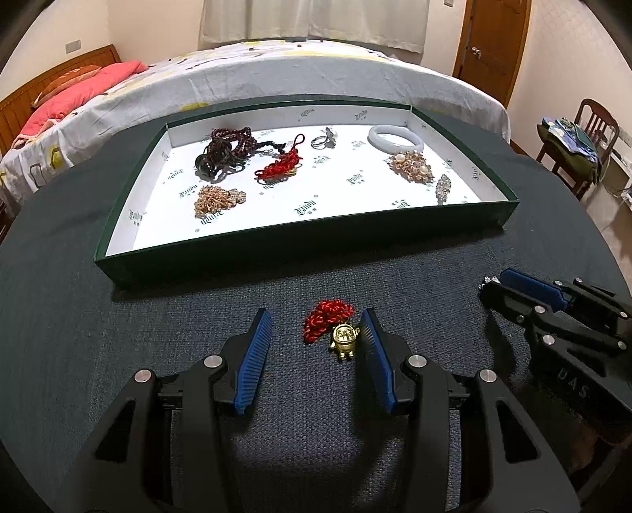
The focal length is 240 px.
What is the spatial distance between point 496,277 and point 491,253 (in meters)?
0.024

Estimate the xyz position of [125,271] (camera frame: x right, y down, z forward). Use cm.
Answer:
(-11.6, 1.0, 11.6)

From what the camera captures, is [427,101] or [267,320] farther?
[427,101]

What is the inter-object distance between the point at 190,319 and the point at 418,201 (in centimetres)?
19.5

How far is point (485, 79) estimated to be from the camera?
138.9cm

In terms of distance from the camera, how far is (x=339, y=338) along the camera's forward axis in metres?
0.118

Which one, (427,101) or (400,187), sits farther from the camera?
(427,101)

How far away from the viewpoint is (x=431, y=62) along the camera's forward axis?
1.376 metres

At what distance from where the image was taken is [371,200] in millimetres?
191

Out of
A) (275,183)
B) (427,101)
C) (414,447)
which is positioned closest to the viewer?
(414,447)

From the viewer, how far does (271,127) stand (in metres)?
0.266

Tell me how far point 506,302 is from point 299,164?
0.664 feet

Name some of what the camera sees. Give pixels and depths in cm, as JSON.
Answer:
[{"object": "gold charm", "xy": [345, 340], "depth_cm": 11.7}, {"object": "dark table", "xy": [117, 315], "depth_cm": 11.8}, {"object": "tray", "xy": [276, 252], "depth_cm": 13.6}, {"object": "bed", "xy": [276, 78], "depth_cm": 41.0}]

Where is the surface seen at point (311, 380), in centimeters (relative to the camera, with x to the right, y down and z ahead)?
(-0.2, 6.1, 10.9)

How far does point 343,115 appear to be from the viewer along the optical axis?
27.5 cm

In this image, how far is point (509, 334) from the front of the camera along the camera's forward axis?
0.399 feet

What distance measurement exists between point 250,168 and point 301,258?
11.7 centimetres

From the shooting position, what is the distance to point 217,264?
0.132 m
